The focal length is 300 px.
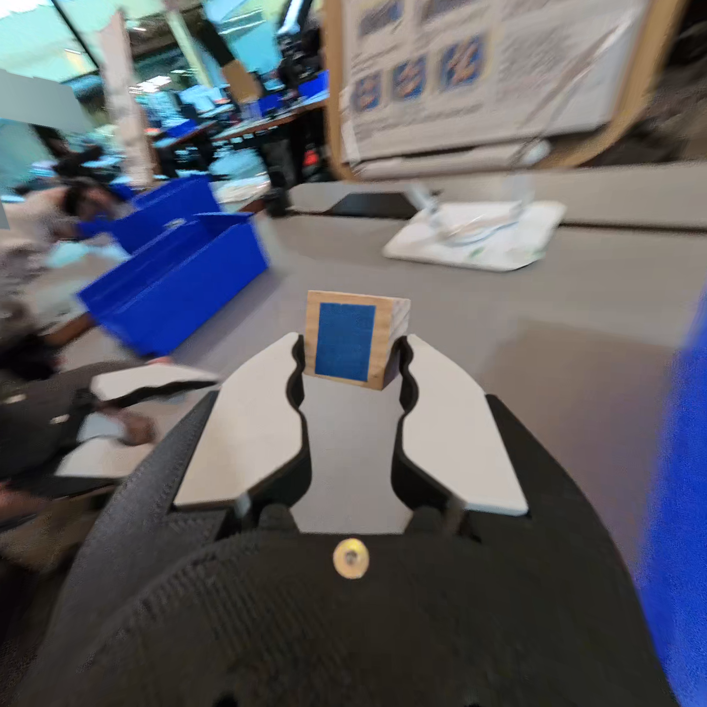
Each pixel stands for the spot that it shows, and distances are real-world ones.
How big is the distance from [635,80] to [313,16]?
326.3cm

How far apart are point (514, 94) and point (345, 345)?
12.31 inches

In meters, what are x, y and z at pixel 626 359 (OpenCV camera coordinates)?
(0.245, 0.005, 0.267)

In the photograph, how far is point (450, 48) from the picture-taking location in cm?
28.8

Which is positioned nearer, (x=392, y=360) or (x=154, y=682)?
(x=154, y=682)

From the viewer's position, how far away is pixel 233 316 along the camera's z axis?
1.708ft

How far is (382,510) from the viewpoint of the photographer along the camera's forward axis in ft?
0.80

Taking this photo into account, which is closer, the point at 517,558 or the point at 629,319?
the point at 517,558

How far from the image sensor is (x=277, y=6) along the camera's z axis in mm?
4847

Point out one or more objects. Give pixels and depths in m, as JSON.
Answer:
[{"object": "worktop", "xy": [535, 305], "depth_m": 0.338}, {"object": "cube", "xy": [356, 340], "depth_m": 0.125}]

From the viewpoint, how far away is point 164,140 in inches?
154.07

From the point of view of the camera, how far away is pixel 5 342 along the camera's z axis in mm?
766

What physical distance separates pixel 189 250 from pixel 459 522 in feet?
2.48

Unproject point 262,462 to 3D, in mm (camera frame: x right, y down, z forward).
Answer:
(-22, 26, 71)

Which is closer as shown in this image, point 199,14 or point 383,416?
point 383,416

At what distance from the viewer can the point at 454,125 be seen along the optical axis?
310 mm

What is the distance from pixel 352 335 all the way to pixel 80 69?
280.30 inches

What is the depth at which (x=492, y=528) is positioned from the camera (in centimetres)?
5.9
